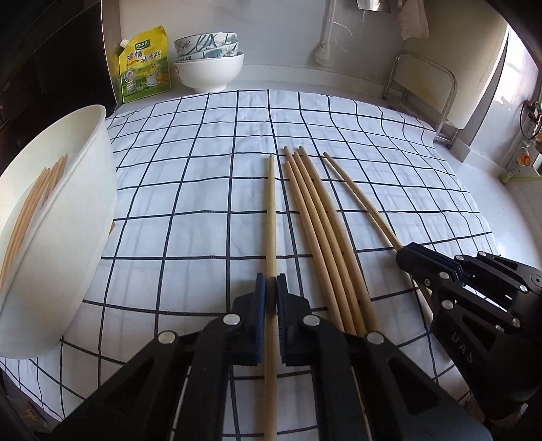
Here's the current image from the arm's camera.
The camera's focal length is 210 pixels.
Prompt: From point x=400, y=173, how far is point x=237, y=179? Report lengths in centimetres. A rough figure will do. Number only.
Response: 19

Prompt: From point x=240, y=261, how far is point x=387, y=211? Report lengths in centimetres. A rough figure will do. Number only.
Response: 14

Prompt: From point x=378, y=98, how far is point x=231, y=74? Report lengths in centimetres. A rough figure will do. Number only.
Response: 39

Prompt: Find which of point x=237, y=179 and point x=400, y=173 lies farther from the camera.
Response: point x=400, y=173

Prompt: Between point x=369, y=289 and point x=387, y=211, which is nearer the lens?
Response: point x=369, y=289

